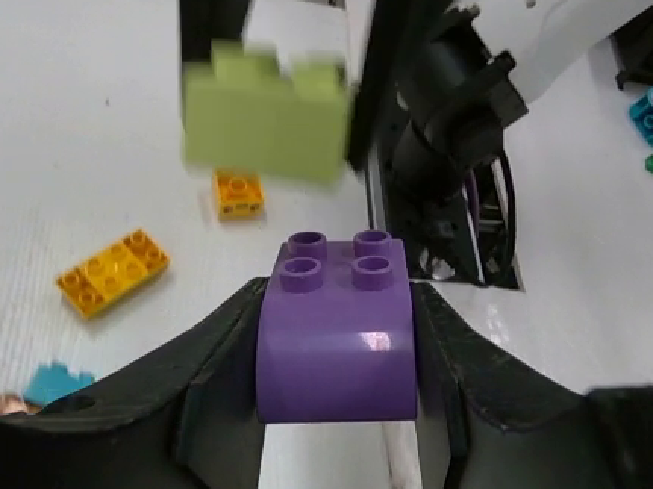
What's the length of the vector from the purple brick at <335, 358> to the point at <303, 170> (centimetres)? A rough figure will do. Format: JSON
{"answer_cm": 4}
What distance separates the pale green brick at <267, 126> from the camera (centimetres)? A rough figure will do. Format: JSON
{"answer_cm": 12}
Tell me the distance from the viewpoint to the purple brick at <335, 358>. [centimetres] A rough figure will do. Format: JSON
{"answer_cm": 12}
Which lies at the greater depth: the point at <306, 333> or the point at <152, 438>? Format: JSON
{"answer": "point at <306, 333>"}
